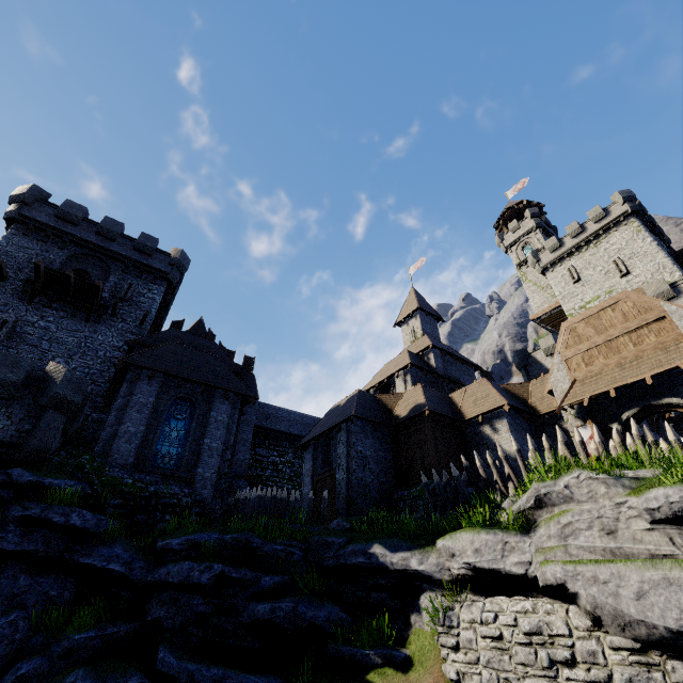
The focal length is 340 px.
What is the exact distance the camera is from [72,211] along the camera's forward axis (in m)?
24.9

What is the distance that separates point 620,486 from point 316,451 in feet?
57.4

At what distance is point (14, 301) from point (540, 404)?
32.6 m

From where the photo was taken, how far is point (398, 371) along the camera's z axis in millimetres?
27578

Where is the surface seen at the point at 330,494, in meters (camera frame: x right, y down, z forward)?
(-0.65, 8.88, 19.81)

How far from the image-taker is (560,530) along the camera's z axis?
26.9 feet

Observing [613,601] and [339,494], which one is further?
[339,494]

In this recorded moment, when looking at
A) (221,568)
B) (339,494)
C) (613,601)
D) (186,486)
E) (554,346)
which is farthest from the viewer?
(554,346)

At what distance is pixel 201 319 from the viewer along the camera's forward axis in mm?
39938

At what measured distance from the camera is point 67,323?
22016 millimetres

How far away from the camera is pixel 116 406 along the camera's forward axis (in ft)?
53.5

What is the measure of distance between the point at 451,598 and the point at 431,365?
21051 millimetres

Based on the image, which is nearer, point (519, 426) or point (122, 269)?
point (519, 426)

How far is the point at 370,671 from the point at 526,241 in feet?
175

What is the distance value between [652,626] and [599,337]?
1339 cm

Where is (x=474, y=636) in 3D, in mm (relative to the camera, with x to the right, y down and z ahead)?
(3225, 7162, 8289)

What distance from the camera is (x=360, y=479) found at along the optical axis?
732 inches

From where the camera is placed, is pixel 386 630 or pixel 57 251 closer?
pixel 386 630

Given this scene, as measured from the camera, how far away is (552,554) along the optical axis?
7996 mm

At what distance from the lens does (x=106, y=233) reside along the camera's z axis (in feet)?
84.5

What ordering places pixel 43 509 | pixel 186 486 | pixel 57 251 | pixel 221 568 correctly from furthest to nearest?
pixel 57 251 > pixel 186 486 > pixel 43 509 > pixel 221 568

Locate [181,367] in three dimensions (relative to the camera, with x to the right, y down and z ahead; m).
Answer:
(-8.91, 1.46, 19.06)

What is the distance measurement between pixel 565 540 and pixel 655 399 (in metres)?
9.71
